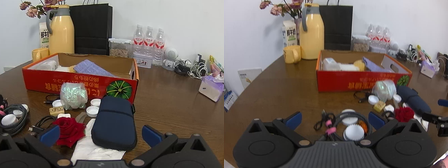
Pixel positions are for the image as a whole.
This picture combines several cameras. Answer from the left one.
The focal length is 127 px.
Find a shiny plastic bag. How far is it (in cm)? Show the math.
Position in the image: (72, 95)
Edges: (74, 82), (74, 109)
Apparent size = 109 - 82 = 27 px
True size ≈ 5.5 cm
Distance = focal length × true size / apparent size = 127 × 5.5 / 27 = 25.9 cm
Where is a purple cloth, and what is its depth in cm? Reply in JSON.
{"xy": [91, 69], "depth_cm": 37.7}
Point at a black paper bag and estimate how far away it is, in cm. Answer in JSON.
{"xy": [91, 29], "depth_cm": 62.3}
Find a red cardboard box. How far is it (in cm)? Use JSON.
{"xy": [41, 80], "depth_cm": 31.6}
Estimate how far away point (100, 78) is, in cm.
27.9
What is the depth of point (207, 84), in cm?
36.2
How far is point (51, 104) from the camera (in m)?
0.29
